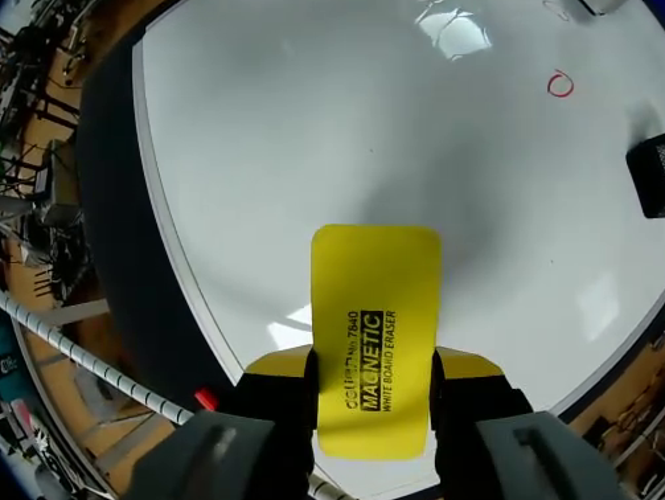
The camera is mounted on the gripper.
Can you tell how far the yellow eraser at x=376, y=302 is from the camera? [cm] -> Estimated at 9.4 cm.
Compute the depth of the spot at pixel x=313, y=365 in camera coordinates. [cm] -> 9.7 cm from the camera.
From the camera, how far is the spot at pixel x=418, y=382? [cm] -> 9.2 cm or so.
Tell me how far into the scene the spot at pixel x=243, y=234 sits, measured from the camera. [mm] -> The spot at pixel x=243, y=234 sits about 191 mm away.
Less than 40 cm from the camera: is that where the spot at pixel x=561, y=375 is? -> Yes
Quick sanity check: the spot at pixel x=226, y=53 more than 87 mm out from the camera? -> Yes
